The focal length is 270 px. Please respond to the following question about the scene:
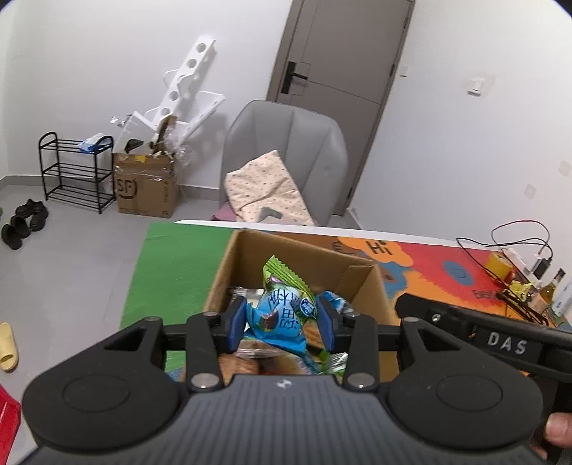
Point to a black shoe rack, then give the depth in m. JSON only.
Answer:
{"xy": [73, 171], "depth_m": 1.555}

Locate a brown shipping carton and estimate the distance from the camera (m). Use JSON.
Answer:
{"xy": [146, 186], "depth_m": 1.483}

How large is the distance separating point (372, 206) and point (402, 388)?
1.974 metres

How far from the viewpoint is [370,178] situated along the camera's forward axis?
6.355 feet

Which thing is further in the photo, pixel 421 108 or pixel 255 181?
pixel 421 108

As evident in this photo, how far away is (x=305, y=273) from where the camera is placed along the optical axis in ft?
0.948

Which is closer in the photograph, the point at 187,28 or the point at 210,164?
the point at 187,28

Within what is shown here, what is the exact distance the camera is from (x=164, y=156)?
4.624 feet

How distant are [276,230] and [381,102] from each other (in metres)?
1.809

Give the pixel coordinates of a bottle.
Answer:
(552,286)

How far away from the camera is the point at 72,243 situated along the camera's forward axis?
1234mm

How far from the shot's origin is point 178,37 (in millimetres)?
1237

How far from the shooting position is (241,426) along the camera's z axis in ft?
0.144

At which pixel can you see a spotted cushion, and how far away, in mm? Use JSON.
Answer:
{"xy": [266, 189], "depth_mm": 963}

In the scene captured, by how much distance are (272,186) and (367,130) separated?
4.331 feet

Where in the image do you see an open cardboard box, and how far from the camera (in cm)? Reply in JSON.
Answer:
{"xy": [361, 282], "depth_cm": 28.3}

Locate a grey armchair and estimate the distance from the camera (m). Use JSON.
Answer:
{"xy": [286, 150], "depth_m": 1.014}

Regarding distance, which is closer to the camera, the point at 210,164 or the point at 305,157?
the point at 305,157

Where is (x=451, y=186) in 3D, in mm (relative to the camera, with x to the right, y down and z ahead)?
(880, -278, 1171)

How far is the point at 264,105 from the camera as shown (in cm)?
94.8

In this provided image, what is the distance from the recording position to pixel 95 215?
1.488m

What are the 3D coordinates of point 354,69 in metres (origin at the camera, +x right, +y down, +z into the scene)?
(0.513, -1.220, 1.578)

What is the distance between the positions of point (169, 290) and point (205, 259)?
79 millimetres
